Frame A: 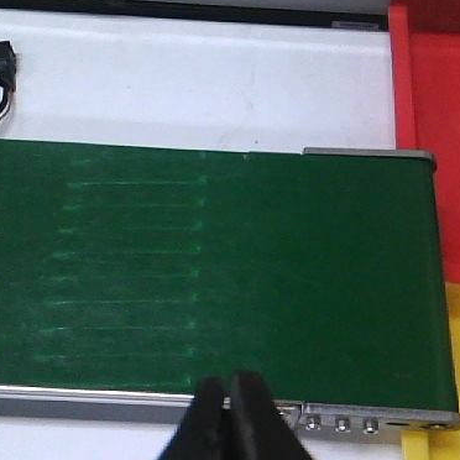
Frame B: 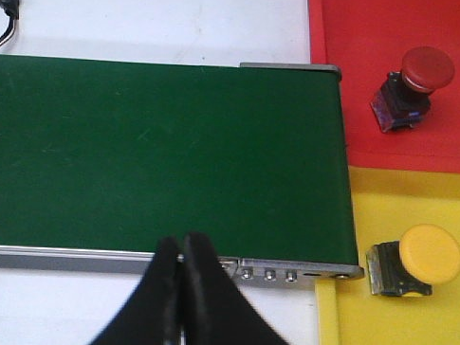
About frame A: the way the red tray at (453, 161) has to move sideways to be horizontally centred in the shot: left.
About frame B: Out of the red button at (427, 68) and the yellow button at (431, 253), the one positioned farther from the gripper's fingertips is the red button.
